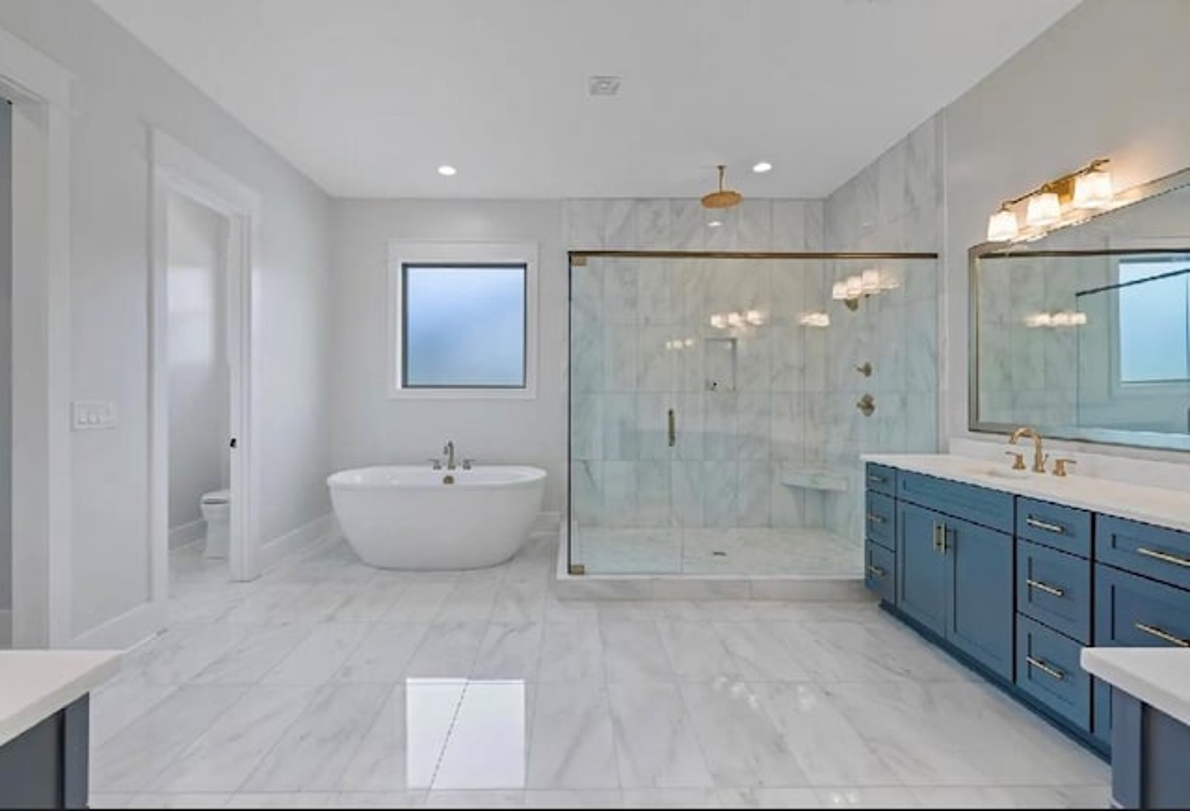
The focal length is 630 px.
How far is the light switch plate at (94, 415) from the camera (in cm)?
264.5
